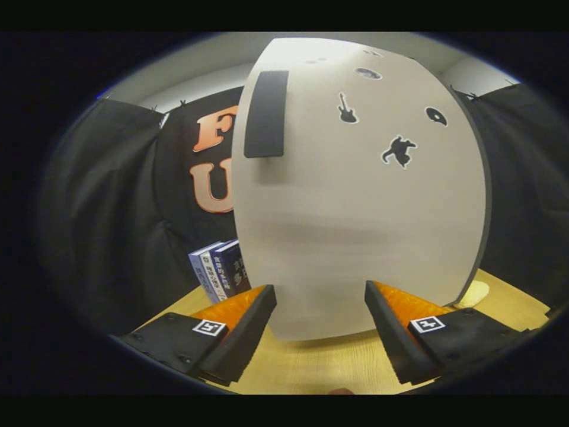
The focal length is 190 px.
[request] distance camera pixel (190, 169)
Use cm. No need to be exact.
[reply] That's 88 centimeters.
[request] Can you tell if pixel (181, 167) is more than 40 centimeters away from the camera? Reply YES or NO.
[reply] YES.
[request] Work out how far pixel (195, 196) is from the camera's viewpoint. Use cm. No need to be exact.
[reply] Maybe 89 centimeters.
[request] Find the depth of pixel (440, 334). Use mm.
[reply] Approximately 48 millimeters.
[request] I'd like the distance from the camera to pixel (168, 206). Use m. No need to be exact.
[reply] 0.91 meters or so.
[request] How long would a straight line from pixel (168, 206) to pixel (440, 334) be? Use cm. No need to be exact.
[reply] I'd say 111 centimeters.
